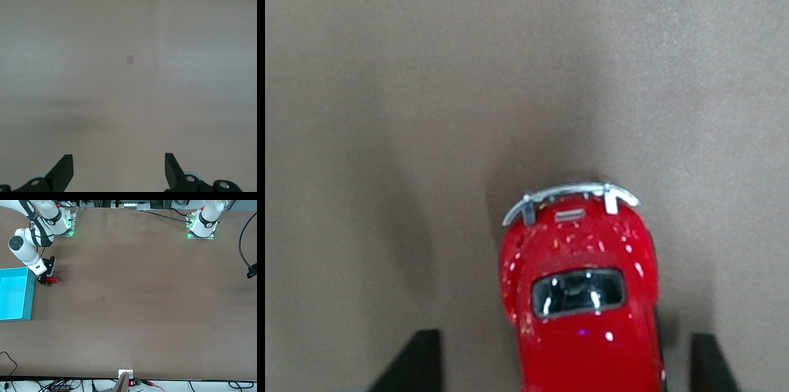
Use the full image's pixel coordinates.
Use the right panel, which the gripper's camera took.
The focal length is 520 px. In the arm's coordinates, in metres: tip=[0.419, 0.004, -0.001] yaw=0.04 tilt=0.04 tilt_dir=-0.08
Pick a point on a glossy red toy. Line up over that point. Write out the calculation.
Glossy red toy: at (586, 359)
Where the gripper would land: (571, 354)
Gap right in the image ≈ 0.005 m
Gap up in the image ≈ 0.014 m
Image right, in the arm's axes = (cos(yaw), sin(yaw)) = (cos(0.04), sin(0.04)) = (0.999, 0.040)
Image up, in the arm's axes = (-sin(yaw), cos(yaw)) = (-0.040, 0.999)
Move = gap right · image right + gap up · image up = 0.005 · (0.999, 0.040) + 0.014 · (-0.040, 0.999) = (0.004, 0.014) m
Goal = tip + move = (0.419, 0.004) + (0.004, 0.014) = (0.423, 0.018) m
Length of the move = √(0.004² + 0.014²) = 0.015 m
Lined up already (within 0.02 m)? 0.015 < 0.02, so yes
